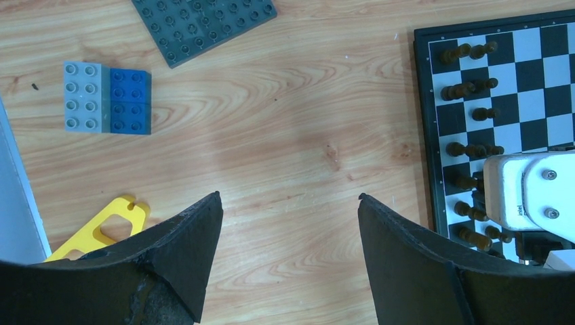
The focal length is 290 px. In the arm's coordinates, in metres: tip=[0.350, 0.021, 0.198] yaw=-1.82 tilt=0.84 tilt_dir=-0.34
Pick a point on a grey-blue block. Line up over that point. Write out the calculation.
Grey-blue block: at (190, 26)
Where the gripper would land: (272, 171)
Gap right in the picture ≈ -0.087 m
Gap up in the picture ≈ 0.151 m
Picture right, in the arm's axes = (cos(yaw), sin(yaw)) = (cos(-1.82), sin(-1.82)) = (-0.247, -0.969)
Picture up, in the arm's axes = (-sin(yaw), cos(yaw)) = (0.969, -0.247)
Move = gap right × picture right + gap up × picture up = -0.087 × (-0.247, -0.969) + 0.151 × (0.969, -0.247) = (0.168, 0.047) m
New position = tip + move = (0.350, 0.021) + (0.168, 0.047) = (0.518, 0.068) m
Length of the move = √(0.168² + 0.047²) = 0.174 m
Already lined up (within 0.02 m)? 0.174 ≥ 0.02, so no
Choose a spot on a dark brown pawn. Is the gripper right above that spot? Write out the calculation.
Dark brown pawn: at (460, 52)
Where the gripper would land: (272, 171)
Gap right in the picture ≈ 0.191 m
Gap up in the picture ≈ 0.130 m
Picture right, in the arm's axes = (cos(yaw), sin(yaw)) = (cos(-1.82), sin(-1.82)) = (-0.247, -0.969)
Picture up, in the arm's axes = (-sin(yaw), cos(yaw)) = (0.969, -0.247)
Move = gap right × picture right + gap up × picture up = 0.191 × (-0.247, -0.969) + 0.130 × (0.969, -0.247) = (0.079, -0.217) m
New position = tip + move = (0.350, 0.021) + (0.079, -0.217) = (0.429, -0.196) m
Length of the move = √(0.079² + (-0.217)²) = 0.231 m
Lined up (within 0.02 m)? 0.231 ≥ 0.02, so no
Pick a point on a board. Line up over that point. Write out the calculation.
Board: at (529, 63)
Where the gripper would land: (272, 171)
Gap right in the picture ≈ 0.302 m
Gap up in the picture ≈ 0.132 m
Picture right, in the arm's axes = (cos(yaw), sin(yaw)) = (cos(-1.82), sin(-1.82)) = (-0.247, -0.969)
Picture up, in the arm's axes = (-sin(yaw), cos(yaw)) = (0.969, -0.247)
Move = gap right × picture right + gap up × picture up = 0.302 × (-0.247, -0.969) + 0.132 × (0.969, -0.247) = (0.053, -0.325) m
New position = tip + move = (0.350, 0.021) + (0.053, -0.325) = (0.403, -0.304) m
Length of the move = √(0.053² + (-0.325)²) = 0.329 m
Already lined up (within 0.02 m)? 0.329 ≥ 0.02, so no
